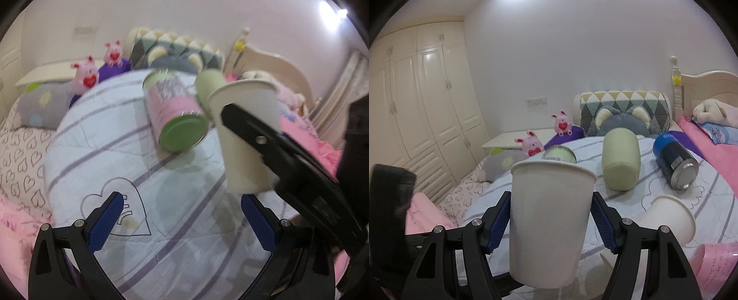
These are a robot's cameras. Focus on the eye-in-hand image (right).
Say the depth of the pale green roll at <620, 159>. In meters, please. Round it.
0.19 m.
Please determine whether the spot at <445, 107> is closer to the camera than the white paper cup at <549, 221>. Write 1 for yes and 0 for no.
0
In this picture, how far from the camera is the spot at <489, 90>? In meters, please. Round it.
1.47 m.
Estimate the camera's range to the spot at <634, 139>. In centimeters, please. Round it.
23 cm.
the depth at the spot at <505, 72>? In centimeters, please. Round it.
127 cm.
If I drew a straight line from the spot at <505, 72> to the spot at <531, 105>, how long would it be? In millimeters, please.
484 mm.
